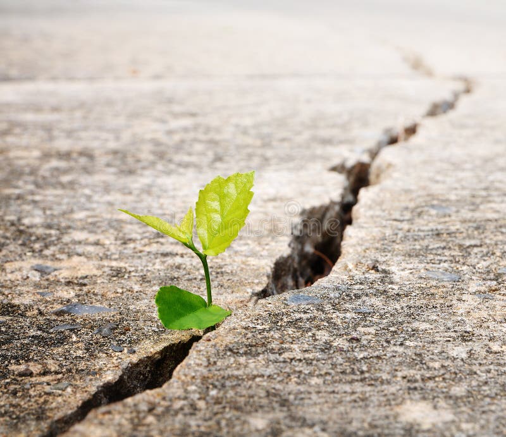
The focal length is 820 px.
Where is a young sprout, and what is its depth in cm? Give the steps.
Pixel: (213, 240)
Edges: (175, 328), (233, 174)
Apparent size = sqrt((233 - 175)**2 + (328 - 174)**2) = 165 px
Real size ~ 6.8 cm
Depth = focal length * real size / apparent size = 820 * 6.8 / 165 = 33.8 cm
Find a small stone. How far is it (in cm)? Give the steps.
Pixel: (81, 309)
Edges: (52, 312), (115, 310)
Apparent size = sqrt((115 - 52)**2 + (312 - 310)**2) = 63 px
Real size ~ 2.8 cm
Depth = focal length * real size / apparent size = 820 * 2.8 / 63 = 36.4 cm
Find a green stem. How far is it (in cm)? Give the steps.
Pixel: (205, 270)
Edges: (192, 241), (212, 302)
Apparent size = sqrt((212 - 192)**2 + (302 - 241)**2) = 64 px
Real size ~ 2.6 cm
Depth = focal length * real size / apparent size = 820 * 2.6 / 64 = 33.3 cm
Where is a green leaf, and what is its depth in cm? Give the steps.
Pixel: (222, 210)
Edges: (205, 253), (239, 173)
Apparent size = sqrt((239 - 205)**2 + (253 - 173)**2) = 87 px
Real size ~ 3.6 cm
Depth = focal length * real size / apparent size = 820 * 3.6 / 87 = 33.9 cm
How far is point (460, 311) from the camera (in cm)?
34.9
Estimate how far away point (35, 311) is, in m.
0.359
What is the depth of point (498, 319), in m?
0.342
